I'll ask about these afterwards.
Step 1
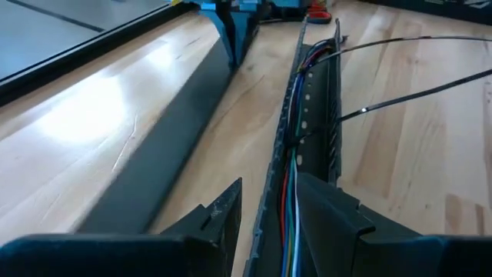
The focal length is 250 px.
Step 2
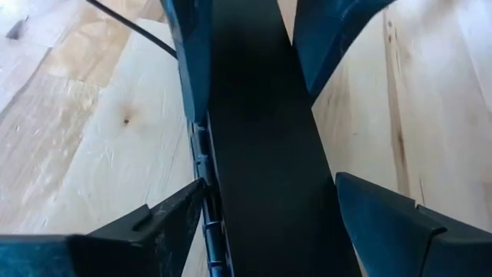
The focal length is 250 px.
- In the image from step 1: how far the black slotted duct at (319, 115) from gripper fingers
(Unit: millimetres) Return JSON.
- {"answer_mm": 186}
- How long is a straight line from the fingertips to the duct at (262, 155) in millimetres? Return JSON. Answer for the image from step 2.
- {"answer_mm": 17}
